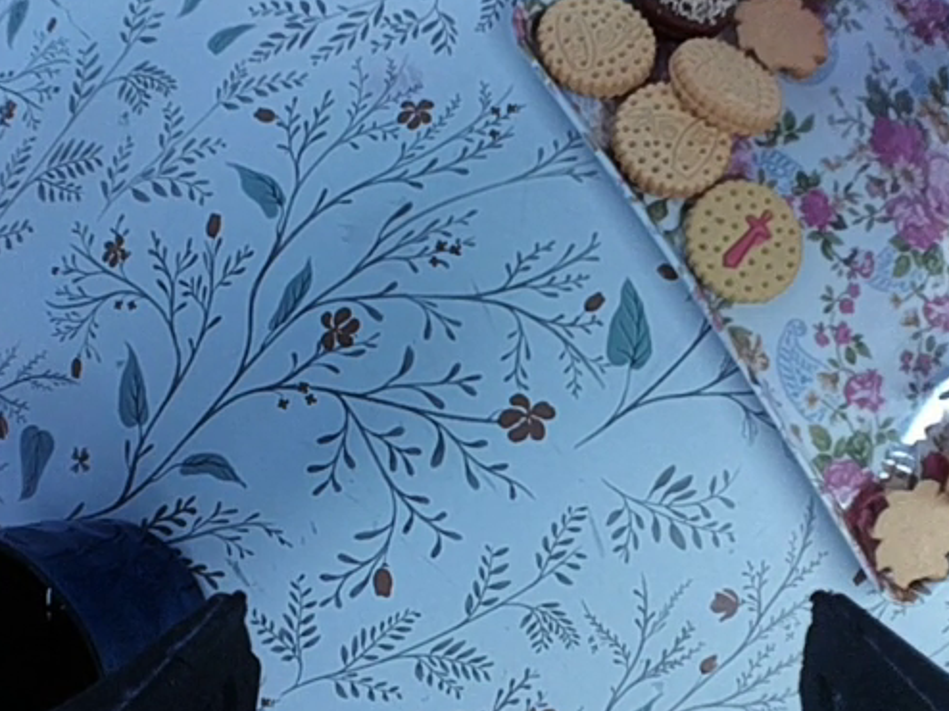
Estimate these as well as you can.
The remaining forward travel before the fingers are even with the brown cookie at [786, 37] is 21cm.
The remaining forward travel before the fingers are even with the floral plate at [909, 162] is 20cm.
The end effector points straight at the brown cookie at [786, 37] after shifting 11cm right and 8cm up.
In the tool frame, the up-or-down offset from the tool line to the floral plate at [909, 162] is 4cm up.
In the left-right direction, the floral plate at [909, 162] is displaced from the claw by 17cm right.
